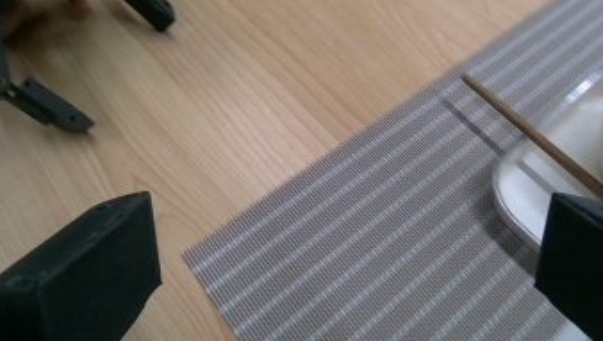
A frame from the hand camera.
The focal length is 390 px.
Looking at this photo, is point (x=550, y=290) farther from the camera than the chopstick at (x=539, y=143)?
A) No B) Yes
A) No
